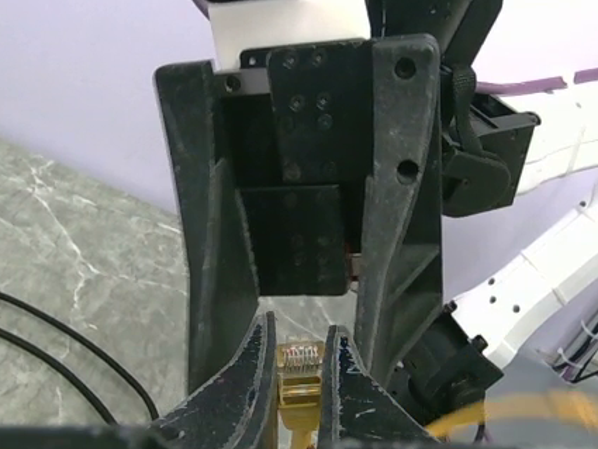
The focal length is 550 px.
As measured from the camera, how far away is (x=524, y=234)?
748 mm

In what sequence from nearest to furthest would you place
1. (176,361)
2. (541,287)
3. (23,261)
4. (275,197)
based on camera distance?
(275,197)
(541,287)
(176,361)
(23,261)

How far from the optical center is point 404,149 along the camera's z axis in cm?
17.9

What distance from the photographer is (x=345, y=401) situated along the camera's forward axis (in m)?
0.09

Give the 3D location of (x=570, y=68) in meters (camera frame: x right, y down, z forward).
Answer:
(0.307, -0.177, 0.618)

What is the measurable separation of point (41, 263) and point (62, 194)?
14.8 cm

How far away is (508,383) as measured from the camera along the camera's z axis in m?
0.71

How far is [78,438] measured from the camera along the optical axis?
0.03 meters

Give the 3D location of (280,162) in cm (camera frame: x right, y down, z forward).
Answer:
(-0.7, -2.3, 20.9)

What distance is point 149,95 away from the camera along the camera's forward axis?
0.76 meters

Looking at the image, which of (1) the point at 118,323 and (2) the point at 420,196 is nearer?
(2) the point at 420,196

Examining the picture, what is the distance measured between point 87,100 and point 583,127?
0.65 metres

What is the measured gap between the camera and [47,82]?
2.564 ft

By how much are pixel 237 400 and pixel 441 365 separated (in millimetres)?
405

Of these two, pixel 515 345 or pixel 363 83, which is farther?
pixel 515 345

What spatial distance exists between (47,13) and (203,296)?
0.70 m

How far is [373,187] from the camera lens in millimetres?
180

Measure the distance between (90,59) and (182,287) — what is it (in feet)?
1.12

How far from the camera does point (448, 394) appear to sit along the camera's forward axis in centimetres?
46.0

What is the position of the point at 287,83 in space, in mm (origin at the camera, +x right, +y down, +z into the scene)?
(-4, -49, 197)

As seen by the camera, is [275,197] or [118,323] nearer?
[275,197]

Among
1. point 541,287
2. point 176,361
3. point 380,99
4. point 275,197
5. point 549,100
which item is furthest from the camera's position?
point 176,361

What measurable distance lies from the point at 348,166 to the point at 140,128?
2.088ft
